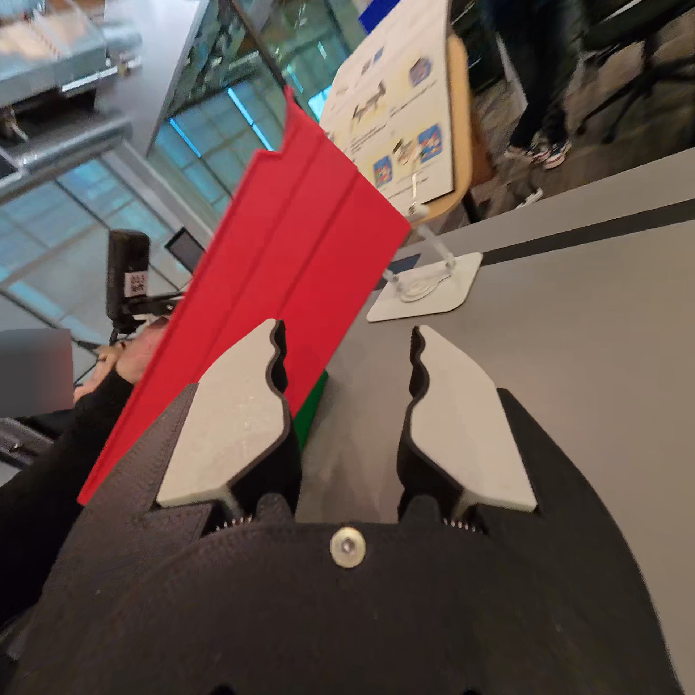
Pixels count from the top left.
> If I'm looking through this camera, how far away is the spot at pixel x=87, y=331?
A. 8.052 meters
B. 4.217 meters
B
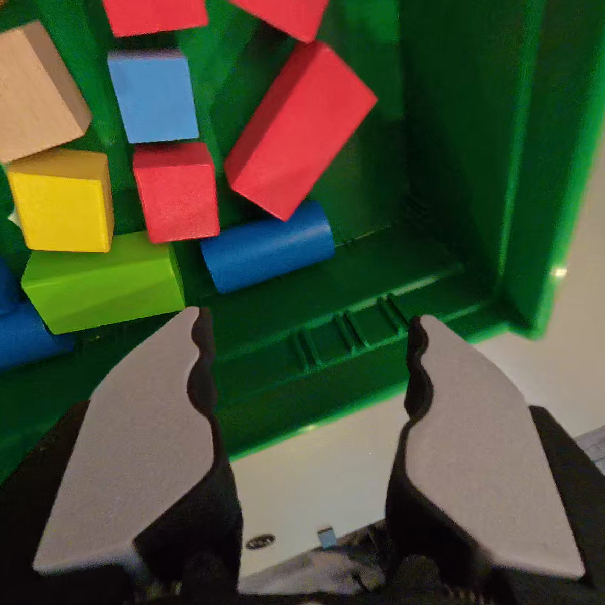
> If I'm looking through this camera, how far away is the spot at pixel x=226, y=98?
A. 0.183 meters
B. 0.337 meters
A
